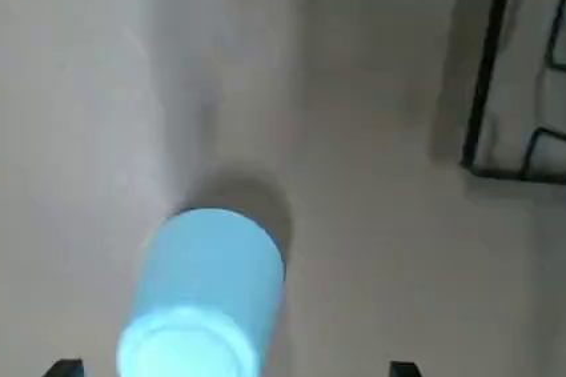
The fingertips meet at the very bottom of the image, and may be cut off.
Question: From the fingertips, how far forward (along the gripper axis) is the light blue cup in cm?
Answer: 2.9 centimetres

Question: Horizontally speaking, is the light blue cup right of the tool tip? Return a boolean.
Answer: false

